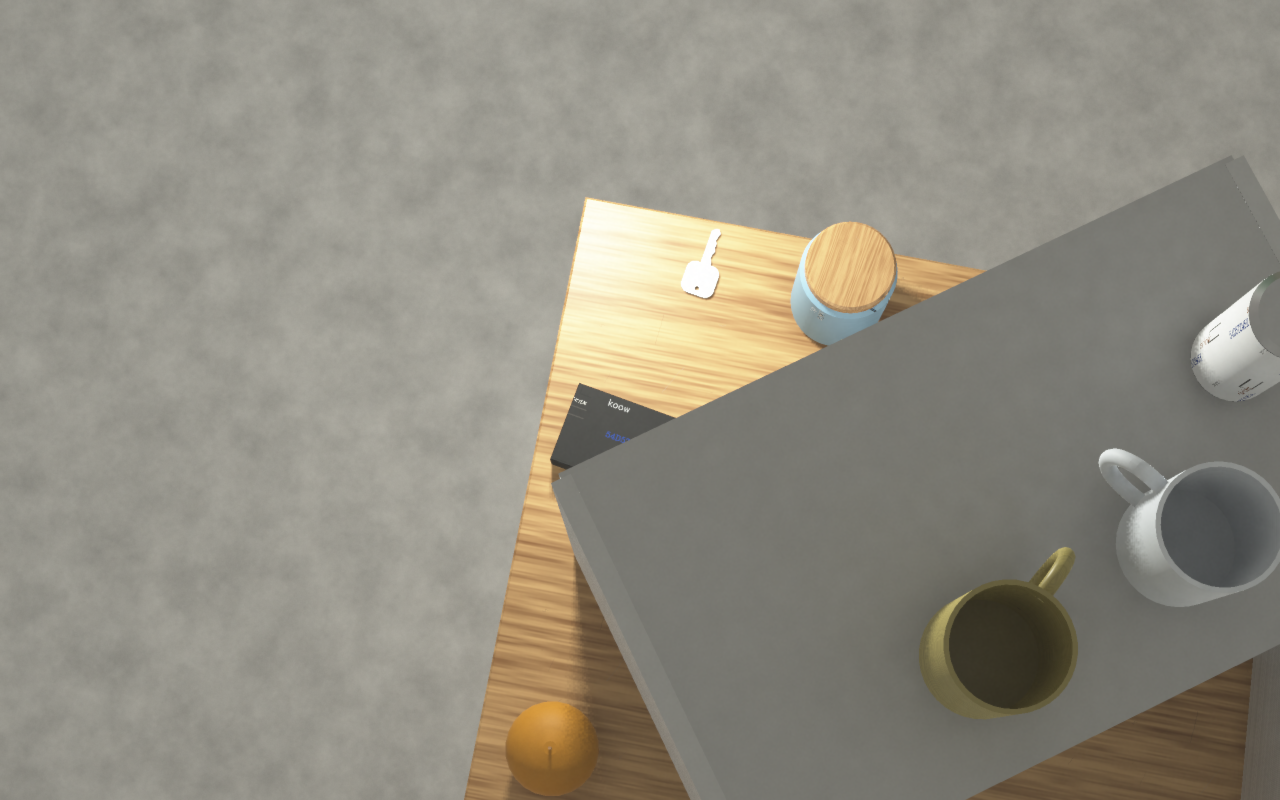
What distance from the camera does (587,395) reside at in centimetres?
166.7

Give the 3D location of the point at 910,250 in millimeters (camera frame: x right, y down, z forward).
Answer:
(341, -189, 2579)

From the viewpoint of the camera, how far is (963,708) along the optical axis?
1.190 meters

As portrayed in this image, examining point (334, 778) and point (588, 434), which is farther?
point (334, 778)

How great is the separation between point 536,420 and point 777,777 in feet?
4.403

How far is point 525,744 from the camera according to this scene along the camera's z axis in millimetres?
1581

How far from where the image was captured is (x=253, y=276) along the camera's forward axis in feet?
8.448

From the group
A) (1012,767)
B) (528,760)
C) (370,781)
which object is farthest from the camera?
(370,781)

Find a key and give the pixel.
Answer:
[702,271]

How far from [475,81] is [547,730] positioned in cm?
124.2

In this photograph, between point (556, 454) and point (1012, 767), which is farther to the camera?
point (556, 454)

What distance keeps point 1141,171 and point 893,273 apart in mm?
1125

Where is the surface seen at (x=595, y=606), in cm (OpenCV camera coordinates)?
(-3.6, 16.8, 166.4)

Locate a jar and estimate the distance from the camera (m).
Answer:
(843, 282), 1.579 m

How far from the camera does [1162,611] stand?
4.095 feet

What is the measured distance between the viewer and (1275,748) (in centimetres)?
156.0

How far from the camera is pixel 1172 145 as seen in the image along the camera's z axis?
2.602 meters

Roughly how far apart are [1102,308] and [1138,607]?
0.616ft

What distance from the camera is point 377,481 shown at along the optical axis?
2.528m
